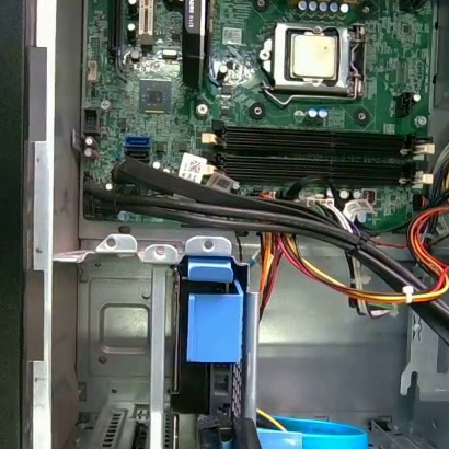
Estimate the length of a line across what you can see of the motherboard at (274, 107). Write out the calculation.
Actual size ≈ 24.5 cm
Opposite edges: (83, 103), (428, 112)
Apparent size = sqrt((428 - 83)^2 + (112 - 103)^2) = 345 px
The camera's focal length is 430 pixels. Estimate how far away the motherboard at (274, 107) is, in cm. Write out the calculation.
Distance = focal length * actual size / apparent size = 430 * 24.5 / 345 = 30.5 cm
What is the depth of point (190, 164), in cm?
23.3
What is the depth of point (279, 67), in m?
0.30
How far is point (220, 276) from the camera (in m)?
0.16
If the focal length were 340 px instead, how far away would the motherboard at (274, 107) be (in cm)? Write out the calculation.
Distance = focal length * actual size / apparent size = 340 * 24.5 / 345 = 24.1 cm
